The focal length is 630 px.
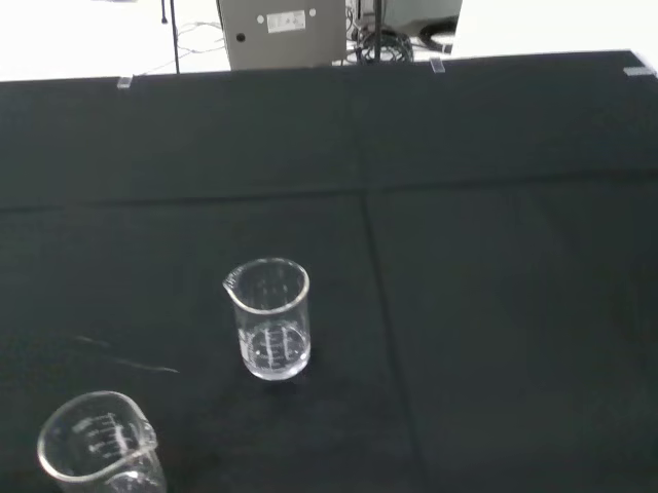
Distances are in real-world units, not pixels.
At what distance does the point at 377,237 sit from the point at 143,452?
14.80 inches

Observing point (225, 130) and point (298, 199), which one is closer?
point (298, 199)

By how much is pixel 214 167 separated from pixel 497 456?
0.51m

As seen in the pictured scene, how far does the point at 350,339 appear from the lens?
61.1cm

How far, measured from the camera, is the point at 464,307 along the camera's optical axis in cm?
63.9

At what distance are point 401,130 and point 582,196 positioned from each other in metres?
0.26

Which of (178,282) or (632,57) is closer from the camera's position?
(178,282)

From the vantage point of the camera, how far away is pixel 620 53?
41.04 inches

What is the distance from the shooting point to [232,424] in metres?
0.54

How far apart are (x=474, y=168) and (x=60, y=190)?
52.7cm

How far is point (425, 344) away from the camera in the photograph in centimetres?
60.4

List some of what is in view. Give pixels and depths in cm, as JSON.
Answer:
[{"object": "grey equipment box", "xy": [279, 31], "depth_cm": 215.6}]

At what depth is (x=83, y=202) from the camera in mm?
776

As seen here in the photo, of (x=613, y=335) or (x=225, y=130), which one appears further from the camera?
(x=225, y=130)

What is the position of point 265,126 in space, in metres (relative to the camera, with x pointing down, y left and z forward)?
(-0.173, 0.094, 0.899)

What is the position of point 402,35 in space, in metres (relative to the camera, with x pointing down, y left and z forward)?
(-0.840, -0.279, 2.491)

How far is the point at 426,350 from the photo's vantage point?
0.60 metres

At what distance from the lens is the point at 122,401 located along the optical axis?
0.45 metres
